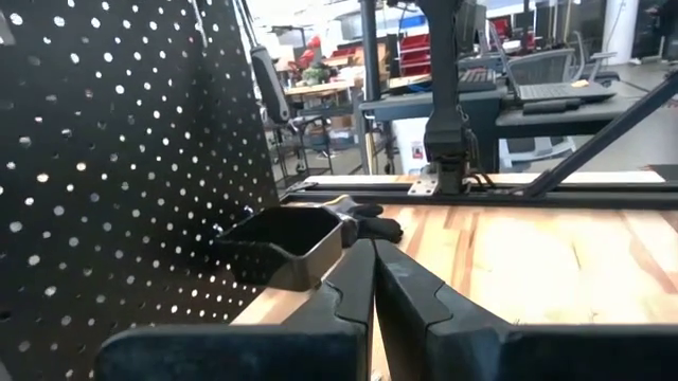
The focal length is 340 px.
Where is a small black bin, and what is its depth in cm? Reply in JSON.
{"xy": [302, 228], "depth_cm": 41.7}
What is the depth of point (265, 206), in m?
0.45
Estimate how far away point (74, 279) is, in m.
0.26
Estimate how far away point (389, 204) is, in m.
0.70
